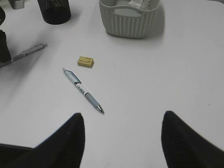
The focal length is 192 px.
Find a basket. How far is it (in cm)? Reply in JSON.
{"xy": [129, 21], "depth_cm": 46.0}
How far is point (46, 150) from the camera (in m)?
0.078
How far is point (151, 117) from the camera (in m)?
0.372
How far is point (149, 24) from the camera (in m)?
0.476
